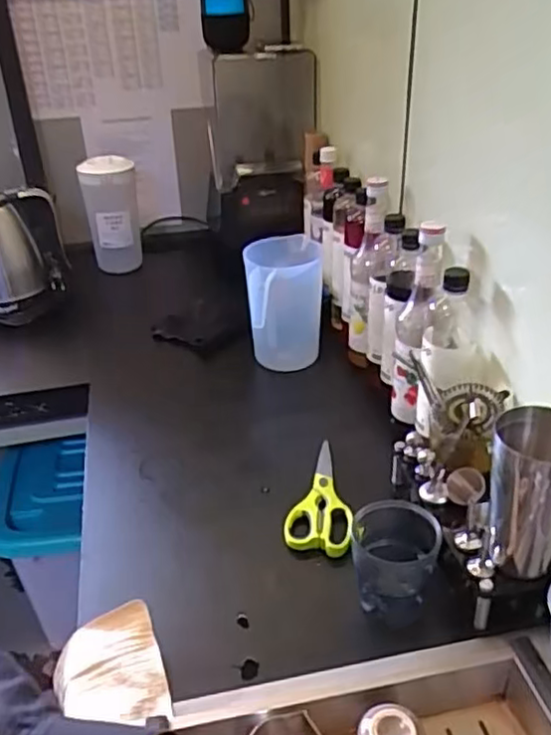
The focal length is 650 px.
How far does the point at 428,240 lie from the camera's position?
81.7cm

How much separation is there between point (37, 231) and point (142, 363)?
443 mm

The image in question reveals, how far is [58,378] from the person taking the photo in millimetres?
1179

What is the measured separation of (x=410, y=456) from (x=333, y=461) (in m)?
0.151

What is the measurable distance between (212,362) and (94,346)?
24.5 cm

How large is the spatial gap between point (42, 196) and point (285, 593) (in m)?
0.975

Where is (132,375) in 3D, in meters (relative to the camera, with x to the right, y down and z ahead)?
(-0.262, 0.015, 1.187)

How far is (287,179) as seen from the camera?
138.4 centimetres

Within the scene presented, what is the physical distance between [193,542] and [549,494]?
1.374 feet

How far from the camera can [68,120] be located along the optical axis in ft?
4.799

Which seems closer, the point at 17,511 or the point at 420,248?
the point at 420,248

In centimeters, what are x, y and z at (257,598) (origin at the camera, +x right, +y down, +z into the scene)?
(-2.1, 26.0, 73.2)

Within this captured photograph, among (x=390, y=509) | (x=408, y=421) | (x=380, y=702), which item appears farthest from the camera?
(x=408, y=421)

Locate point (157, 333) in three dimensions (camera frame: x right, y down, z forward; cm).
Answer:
(-22.6, -6.5, 124.4)

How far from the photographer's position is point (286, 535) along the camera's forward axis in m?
0.790

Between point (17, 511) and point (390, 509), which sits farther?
point (17, 511)

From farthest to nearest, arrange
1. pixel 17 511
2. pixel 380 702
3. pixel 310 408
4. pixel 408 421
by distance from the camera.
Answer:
pixel 17 511 > pixel 310 408 > pixel 408 421 > pixel 380 702

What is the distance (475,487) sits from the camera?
0.740 metres

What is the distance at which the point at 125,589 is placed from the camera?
74.8cm

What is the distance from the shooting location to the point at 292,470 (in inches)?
35.52

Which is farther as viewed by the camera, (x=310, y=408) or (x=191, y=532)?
(x=310, y=408)

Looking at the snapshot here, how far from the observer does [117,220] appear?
141.3cm

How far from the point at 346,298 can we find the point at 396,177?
22.2 centimetres
